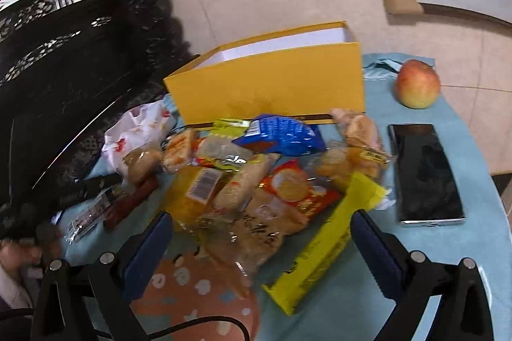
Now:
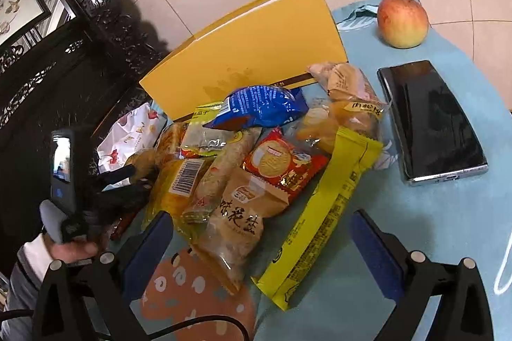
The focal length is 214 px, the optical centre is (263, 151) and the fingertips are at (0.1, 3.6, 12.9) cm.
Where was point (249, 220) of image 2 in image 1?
[271, 235]
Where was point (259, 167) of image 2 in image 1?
[278, 190]
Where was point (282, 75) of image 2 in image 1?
[305, 111]
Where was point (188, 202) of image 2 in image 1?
[205, 208]
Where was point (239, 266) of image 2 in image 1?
[252, 274]
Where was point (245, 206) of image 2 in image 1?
[269, 223]
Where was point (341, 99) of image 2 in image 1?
[357, 146]
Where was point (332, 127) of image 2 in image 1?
[347, 168]
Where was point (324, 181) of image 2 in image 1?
[337, 213]
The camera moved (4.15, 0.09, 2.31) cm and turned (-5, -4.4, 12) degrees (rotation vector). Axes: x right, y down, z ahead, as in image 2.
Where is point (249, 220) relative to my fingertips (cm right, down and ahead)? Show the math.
Same point in image 1: (271, 235)
Lens distortion: small
Without the rotation = (271, 235) rotated by (5, 4.4, -12) degrees = (302, 210)
Shift in x = 302 - 249 = 53 px
Pixels from centre = 302 - 263 = 39 px
Depth = (focal length · move right - pixels from centre · move ahead) / shift = (214 · 4.15 - 39 · 2.31) / 53 = (888.1 - 90.09) / 53 = 798.01 / 53 = 15.1 cm
Right of the camera = (x - centre x) · depth / focal length = (249 - 263) · 15.1 / 214 = -1.0 cm
Down from the camera = (y - centre y) · depth / focal length = (220 - 151) · 15.1 / 214 = 4.9 cm
From the fingertips = (right, down, depth) - fingertips = (-1.0, 4.9, 15.1) - (0.1, 3.6, 12.9) = (-1.1, 1.3, 2.2) cm
Would closing now pinch that exact spot? no
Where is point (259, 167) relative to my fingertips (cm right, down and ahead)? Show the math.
Same point in image 1: (278, 190)
Lens distortion: small
Without the rotation = (278, 190) rotated by (5, 4.4, -12) degrees = (300, 166)
Shift in x = 300 - 259 = 41 px
Pixels from centre = 300 - 263 = 37 px
Depth = (focal length · move right - pixels from centre · move ahead) / shift = (214 · 4.15 - 37 · 2.31) / 41 = (888.1 - 85.47) / 41 = 802.63 / 41 = 19.6 cm
Right of the camera = (x - centre x) · depth / focal length = (259 - 263) · 19.6 / 214 = -0.4 cm
Down from the camera = (y - centre y) · depth / focal length = (167 - 151) · 19.6 / 214 = 1.5 cm
From the fingertips = (right, down, depth) - fingertips = (-0.4, 1.5, 19.6) - (0.1, 3.6, 12.9) = (-0.5, -2.1, 6.7) cm
Would closing now pinch that exact spot? no
